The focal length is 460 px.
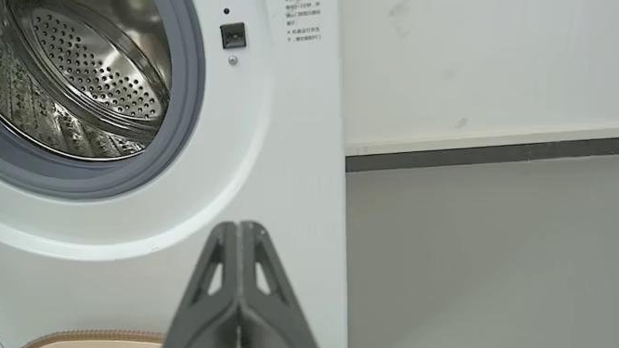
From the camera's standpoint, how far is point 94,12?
77.8 centimetres

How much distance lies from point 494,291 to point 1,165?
29.94 inches

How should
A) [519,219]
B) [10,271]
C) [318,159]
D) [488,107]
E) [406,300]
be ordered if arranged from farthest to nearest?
[488,107] → [519,219] → [406,300] → [10,271] → [318,159]

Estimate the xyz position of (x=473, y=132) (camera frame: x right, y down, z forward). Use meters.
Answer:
(0.359, -0.090, 1.109)

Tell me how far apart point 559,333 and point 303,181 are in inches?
19.32

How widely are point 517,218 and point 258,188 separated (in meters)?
0.657

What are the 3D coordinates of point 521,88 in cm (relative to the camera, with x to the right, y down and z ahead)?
(43.9, -17.8, 106.9)

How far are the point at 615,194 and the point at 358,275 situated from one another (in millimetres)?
569

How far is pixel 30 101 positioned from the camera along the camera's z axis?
73.5 centimetres

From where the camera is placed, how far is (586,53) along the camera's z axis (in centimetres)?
104.0

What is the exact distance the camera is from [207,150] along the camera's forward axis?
0.493 meters

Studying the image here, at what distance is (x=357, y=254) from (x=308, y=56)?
1.737ft

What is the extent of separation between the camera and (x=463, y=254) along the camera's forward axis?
880mm

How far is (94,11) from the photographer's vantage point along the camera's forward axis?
778 millimetres

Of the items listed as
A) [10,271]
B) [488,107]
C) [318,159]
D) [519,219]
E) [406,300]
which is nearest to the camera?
[318,159]

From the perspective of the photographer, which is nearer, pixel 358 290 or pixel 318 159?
pixel 318 159

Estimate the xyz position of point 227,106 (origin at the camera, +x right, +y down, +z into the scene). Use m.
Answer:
(-0.084, -0.069, 0.470)

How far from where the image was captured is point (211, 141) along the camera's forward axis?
48.9 cm

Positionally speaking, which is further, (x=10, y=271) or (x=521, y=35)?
(x=521, y=35)

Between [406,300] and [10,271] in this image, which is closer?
[10,271]

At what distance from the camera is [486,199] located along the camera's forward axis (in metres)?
1.030

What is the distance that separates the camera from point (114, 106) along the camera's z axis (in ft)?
2.728

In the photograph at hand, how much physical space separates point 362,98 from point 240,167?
0.621m
